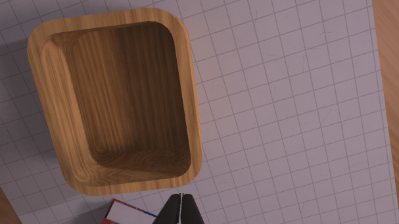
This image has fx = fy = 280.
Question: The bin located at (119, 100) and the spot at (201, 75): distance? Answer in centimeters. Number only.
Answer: 6.6

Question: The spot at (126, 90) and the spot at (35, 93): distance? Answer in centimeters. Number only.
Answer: 7.1

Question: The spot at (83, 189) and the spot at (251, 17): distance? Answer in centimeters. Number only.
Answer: 16.6

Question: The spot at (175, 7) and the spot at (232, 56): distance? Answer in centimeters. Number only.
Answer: 5.4

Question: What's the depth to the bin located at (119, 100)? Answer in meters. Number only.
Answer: 0.219

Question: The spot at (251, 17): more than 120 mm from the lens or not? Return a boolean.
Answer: True

